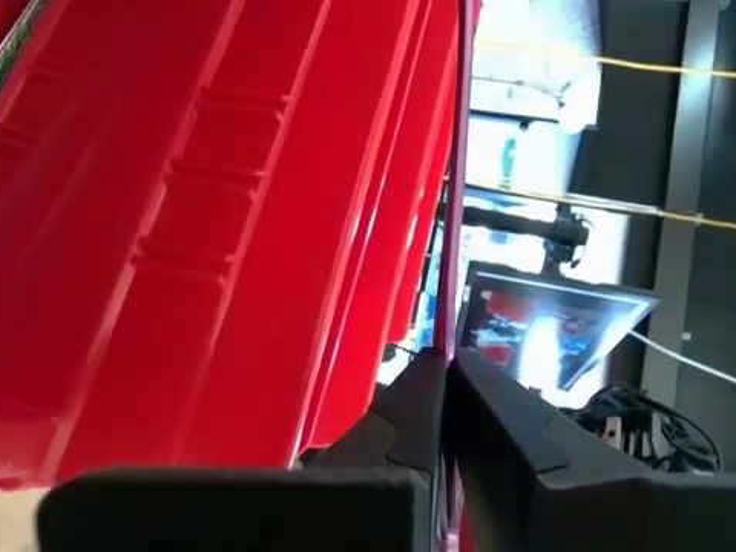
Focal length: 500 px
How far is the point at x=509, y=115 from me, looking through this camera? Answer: approx. 321 centimetres
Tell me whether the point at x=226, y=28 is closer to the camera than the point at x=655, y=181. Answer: yep
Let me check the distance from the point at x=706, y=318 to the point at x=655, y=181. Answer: approx. 89 centimetres
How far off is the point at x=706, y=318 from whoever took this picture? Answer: approx. 289 centimetres
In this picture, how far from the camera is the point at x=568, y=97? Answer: approx. 298 centimetres
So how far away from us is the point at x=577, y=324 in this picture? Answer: approx. 105 centimetres
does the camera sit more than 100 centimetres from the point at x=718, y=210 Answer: yep
